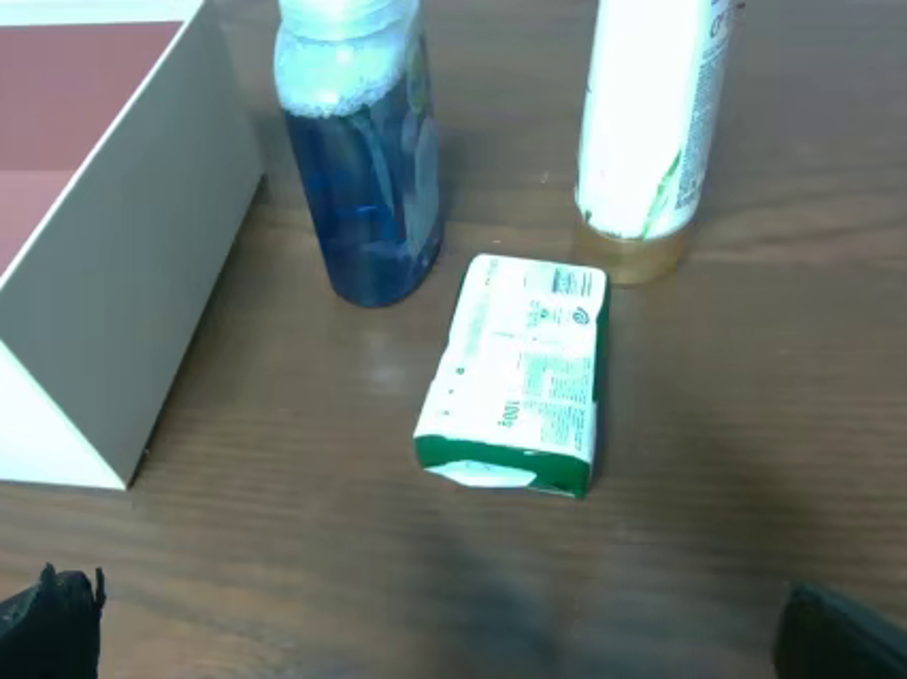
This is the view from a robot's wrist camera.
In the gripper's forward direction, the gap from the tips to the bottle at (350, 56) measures 16.6 centimetres.
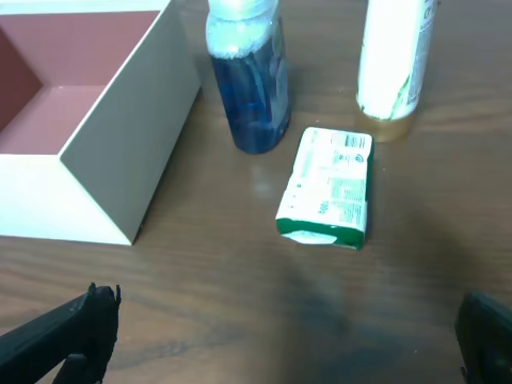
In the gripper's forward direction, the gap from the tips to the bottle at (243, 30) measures 16.6 centimetres.
